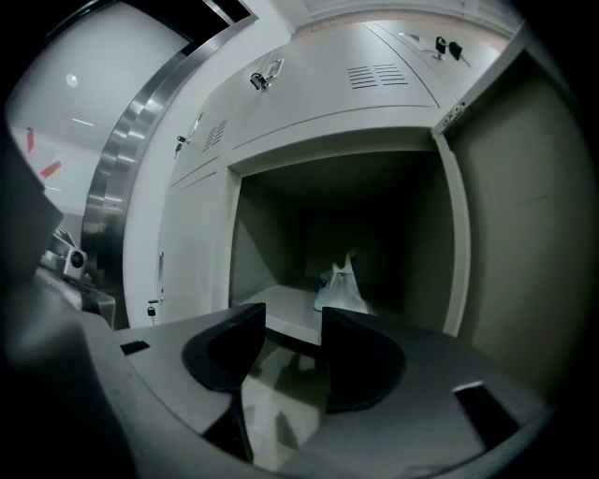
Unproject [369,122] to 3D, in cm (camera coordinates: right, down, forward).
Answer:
(6.7, -10.9, 10.2)

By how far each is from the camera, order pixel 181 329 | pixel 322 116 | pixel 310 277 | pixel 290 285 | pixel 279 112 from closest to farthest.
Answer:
pixel 181 329 < pixel 322 116 < pixel 279 112 < pixel 290 285 < pixel 310 277

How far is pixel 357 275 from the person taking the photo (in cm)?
45.0

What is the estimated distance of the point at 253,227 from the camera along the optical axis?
27.8 cm

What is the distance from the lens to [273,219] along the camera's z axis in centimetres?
34.2

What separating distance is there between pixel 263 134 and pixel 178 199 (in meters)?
0.26

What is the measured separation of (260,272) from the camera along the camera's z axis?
0.31m

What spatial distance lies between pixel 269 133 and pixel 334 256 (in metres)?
0.43

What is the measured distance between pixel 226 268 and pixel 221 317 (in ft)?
0.45

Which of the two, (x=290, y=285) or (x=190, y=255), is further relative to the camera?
(x=290, y=285)

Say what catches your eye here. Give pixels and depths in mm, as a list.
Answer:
- open locker [264, 234]: 313 mm

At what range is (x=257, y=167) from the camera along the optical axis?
17.7 cm

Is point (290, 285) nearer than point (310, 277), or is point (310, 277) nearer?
point (290, 285)

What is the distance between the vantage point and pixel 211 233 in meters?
0.18

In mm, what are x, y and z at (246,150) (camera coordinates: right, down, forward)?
(-69, -119, 168)

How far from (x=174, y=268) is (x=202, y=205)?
0.506 feet

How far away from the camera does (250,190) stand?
0.860ft

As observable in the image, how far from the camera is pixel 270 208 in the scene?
1.066ft
